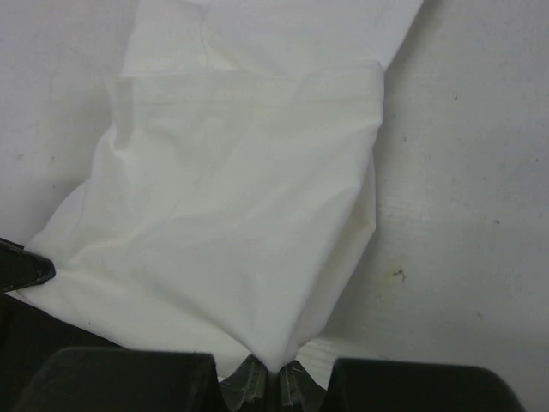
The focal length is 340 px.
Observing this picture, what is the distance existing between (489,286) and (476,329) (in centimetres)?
2.4

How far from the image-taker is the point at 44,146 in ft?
1.024

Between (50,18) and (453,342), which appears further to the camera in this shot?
(50,18)

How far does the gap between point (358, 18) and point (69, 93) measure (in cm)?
25.5

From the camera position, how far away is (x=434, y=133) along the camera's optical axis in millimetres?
187

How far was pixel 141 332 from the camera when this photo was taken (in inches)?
8.96

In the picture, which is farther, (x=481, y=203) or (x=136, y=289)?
(x=136, y=289)

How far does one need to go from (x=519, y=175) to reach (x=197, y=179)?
192mm

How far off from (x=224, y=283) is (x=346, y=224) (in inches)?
3.23

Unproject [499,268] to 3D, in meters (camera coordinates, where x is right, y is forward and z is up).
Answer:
(0.119, 0.175, -0.033)

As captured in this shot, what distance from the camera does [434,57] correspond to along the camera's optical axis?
18.8cm

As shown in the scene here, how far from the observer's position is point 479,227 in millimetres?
179

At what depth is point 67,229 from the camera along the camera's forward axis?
0.848 ft

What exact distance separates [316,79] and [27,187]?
0.958 ft

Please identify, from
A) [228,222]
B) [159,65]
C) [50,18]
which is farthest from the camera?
[50,18]

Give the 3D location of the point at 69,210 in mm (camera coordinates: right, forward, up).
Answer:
(-162, 267, -5)

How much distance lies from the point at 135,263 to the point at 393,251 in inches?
6.82

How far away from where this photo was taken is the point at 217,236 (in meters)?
0.219

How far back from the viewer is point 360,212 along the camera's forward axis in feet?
0.633

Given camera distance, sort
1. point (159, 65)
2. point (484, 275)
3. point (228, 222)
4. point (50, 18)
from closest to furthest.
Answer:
point (484, 275), point (228, 222), point (159, 65), point (50, 18)

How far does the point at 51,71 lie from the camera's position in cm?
31.1

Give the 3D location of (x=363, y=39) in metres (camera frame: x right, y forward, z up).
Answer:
(0.055, 0.203, 0.100)

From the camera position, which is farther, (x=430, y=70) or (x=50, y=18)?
(x=50, y=18)
